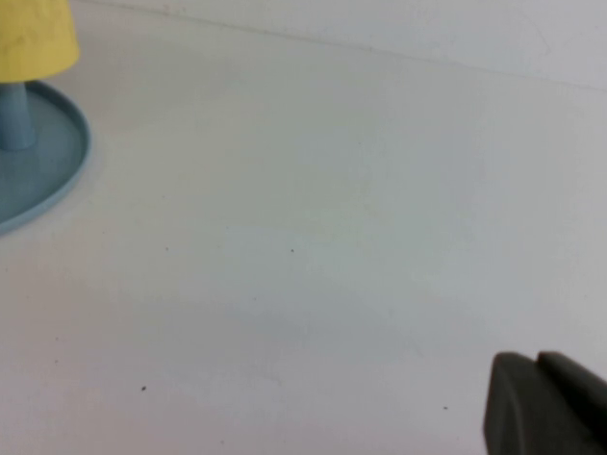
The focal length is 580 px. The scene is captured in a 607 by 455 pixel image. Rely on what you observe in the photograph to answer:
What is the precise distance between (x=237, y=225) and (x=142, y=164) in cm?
8.2

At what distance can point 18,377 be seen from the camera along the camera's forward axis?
0.257 meters

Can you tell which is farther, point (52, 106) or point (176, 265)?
point (52, 106)

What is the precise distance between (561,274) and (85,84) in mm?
363

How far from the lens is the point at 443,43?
589 millimetres

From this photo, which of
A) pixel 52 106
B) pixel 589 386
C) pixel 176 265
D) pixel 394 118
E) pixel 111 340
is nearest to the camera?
pixel 589 386

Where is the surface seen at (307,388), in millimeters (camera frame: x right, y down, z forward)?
(2, 76, 276)

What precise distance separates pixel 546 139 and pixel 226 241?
305 mm

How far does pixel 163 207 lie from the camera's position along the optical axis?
14.02 inches

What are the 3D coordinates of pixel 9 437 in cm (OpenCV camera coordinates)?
(-11.9, 8.5, 23.6)

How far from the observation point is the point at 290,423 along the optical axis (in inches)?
10.28

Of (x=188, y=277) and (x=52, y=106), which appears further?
(x=52, y=106)

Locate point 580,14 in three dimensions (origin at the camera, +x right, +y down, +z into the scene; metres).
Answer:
(0.262, -0.201, 0.562)

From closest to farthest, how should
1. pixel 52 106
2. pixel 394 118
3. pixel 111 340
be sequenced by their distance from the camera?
pixel 111 340, pixel 52 106, pixel 394 118

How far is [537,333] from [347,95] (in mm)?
262

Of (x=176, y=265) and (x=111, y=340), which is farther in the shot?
(x=176, y=265)

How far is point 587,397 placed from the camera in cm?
9.5

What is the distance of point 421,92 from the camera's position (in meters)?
0.526

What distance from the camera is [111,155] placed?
38.6 cm

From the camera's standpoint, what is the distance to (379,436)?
263 millimetres

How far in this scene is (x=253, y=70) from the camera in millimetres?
509

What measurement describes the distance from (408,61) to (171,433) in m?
0.437

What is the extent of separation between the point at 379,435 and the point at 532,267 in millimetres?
165
